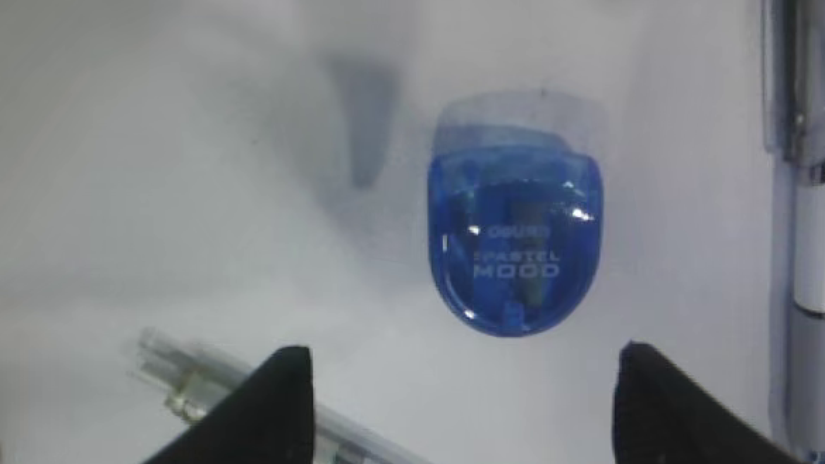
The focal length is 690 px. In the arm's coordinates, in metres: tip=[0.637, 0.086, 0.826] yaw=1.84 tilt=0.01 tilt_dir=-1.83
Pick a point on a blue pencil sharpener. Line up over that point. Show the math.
Blue pencil sharpener: at (518, 237)
Going straight down, the gripper lands at: (463, 317)
Gap right in the picture ≈ 0.010 m
Gap up in the picture ≈ 0.018 m
Picture right, in the arm's axes = (cos(yaw), sin(yaw)) = (cos(1.84), sin(1.84)) = (-0.266, 0.964)
Picture up, in the arm's axes = (-sin(yaw), cos(yaw)) = (-0.964, -0.266)
Move = gap right × picture right + gap up × picture up = 0.010 × (-0.266, 0.964) + 0.018 × (-0.964, -0.266) = (-0.020, 0.005) m
Goal = tip + move = (0.637, 0.086) + (-0.020, 0.005) = (0.617, 0.091) m
Distance to move = √((-0.020)² + 0.005²) = 0.021 m
Already lined up (within 0.02 m)? 0.021 ≥ 0.02, so no
